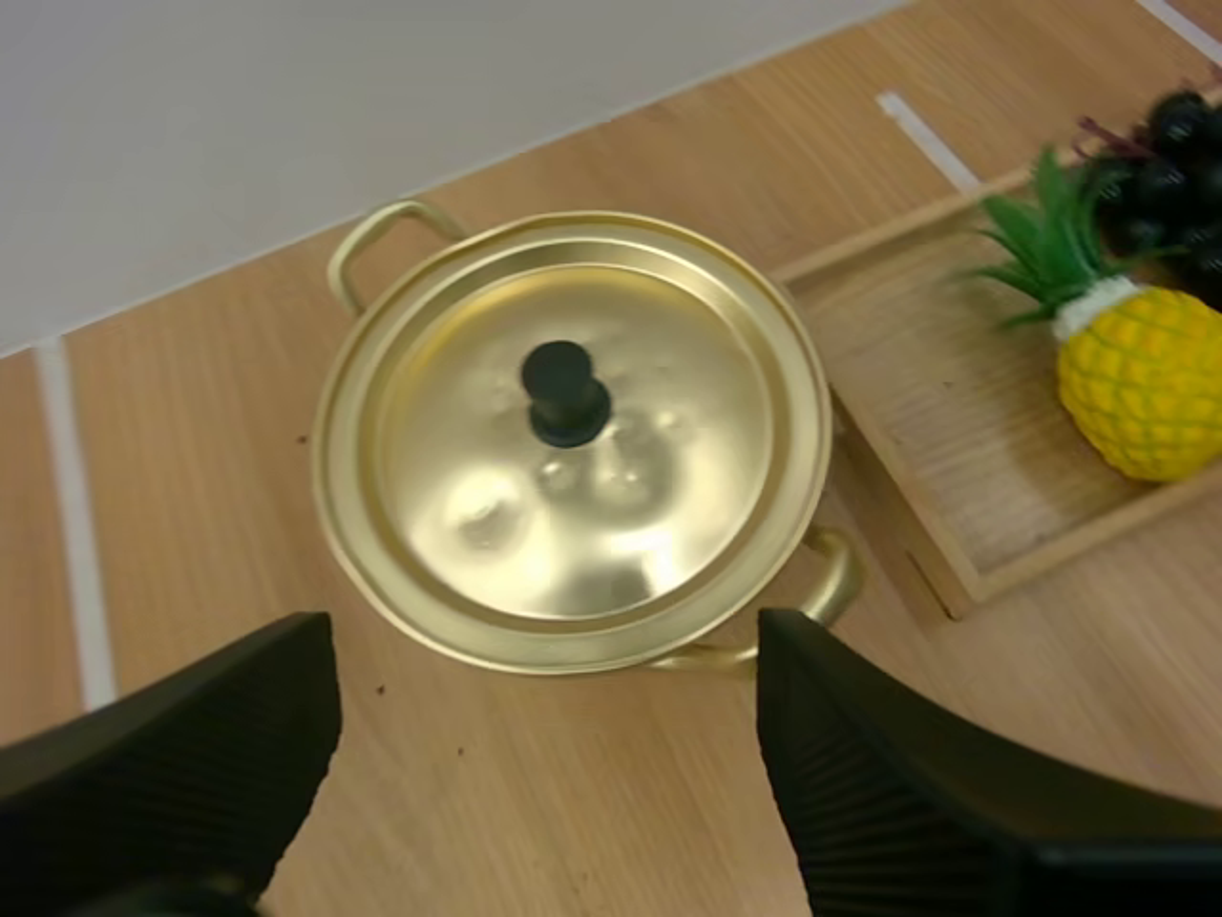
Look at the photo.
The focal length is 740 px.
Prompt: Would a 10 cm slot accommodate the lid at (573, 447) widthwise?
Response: no

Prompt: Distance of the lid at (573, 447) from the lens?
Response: about 23.5 cm

